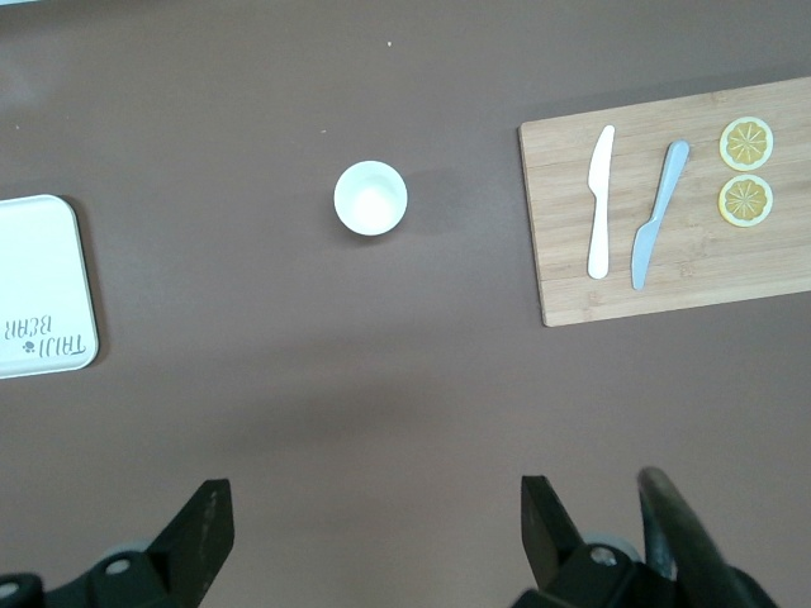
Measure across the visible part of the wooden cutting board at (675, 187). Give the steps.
Real span ≈ 23.5 cm
Endpoints: (663, 102), (692, 305)
Apparent span = √((692 − 663)² + (305 − 102)²) = 205 px
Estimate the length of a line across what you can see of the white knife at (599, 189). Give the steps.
Real span ≈ 16.7 cm
Endpoints: (596, 278), (602, 131)
Apparent span = √((602 − 596)² + (278 − 131)²) = 147 px
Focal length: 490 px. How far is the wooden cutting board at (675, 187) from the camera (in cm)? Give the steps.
Depth = focal length × real span ÷ apparent span = 490 × 23.5 ÷ 205 = 56.2 cm
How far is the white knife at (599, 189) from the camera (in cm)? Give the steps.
Depth = focal length × real span ÷ apparent span = 490 × 16.7 ÷ 147 = 55.7 cm
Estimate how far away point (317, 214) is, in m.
0.593
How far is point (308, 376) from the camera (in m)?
0.610
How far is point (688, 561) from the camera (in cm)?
9.8
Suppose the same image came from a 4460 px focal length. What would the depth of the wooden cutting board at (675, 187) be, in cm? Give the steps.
Depth = focal length × real span ÷ apparent span = 4460 × 23.5 ÷ 205 = 511.3 cm
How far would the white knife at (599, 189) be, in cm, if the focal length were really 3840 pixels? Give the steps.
Depth = focal length × real span ÷ apparent span = 3840 × 16.7 ÷ 147 = 436.2 cm
